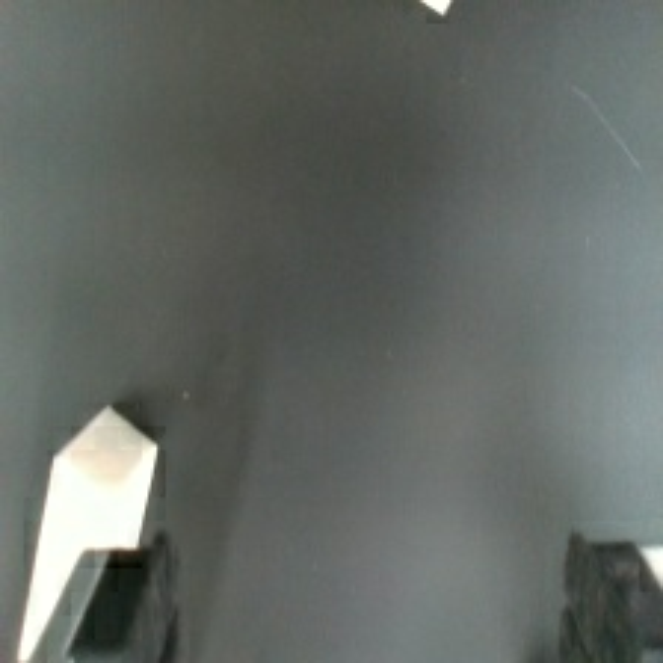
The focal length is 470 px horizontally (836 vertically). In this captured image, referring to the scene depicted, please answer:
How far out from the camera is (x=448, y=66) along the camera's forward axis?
150 mm

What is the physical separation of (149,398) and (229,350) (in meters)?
0.03

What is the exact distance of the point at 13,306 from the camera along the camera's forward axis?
0.571ft

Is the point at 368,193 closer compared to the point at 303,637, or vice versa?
the point at 368,193

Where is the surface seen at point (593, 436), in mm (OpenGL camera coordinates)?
(88, -21, -160)

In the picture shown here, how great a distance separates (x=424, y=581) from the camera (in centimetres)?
17.2

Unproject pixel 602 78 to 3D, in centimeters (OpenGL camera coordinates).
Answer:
(8.3, 4.4, -14.6)

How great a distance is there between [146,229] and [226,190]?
30 mm

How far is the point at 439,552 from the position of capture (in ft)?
0.56

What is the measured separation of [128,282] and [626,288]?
17.0 centimetres

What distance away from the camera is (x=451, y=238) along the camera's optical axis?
157 mm

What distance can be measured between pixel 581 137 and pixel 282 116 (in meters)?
0.10

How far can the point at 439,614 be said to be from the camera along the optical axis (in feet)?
0.57

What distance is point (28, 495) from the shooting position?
7.19 inches

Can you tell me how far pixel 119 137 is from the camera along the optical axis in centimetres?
16.3

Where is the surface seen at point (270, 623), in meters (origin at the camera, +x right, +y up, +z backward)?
(-0.025, -0.064, -0.179)

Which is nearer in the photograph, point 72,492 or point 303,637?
point 72,492

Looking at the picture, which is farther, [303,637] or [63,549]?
[303,637]

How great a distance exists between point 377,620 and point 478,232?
8.8cm

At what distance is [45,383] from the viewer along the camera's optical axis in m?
0.18

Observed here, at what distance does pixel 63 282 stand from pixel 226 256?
0.06 m
